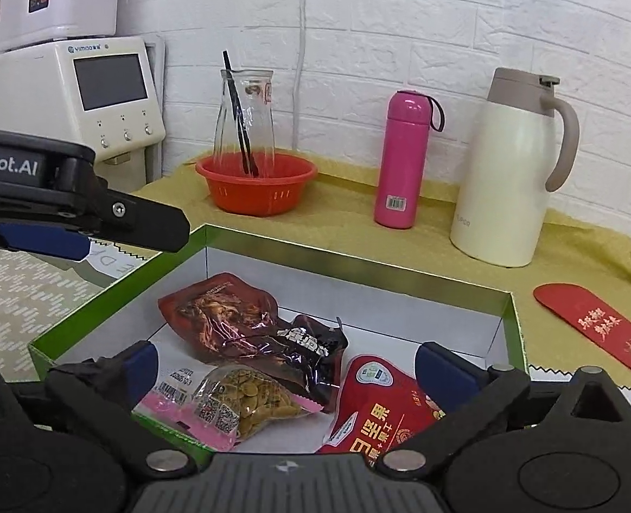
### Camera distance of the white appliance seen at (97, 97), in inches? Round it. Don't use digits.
twenty-three inches

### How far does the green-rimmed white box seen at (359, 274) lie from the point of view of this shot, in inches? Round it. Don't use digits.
thirteen inches

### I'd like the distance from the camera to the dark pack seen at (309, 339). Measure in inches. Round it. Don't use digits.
twelve inches

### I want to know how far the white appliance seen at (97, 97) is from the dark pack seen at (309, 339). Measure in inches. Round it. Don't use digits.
twenty-two inches

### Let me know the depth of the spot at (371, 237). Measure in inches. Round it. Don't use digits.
twenty-two inches

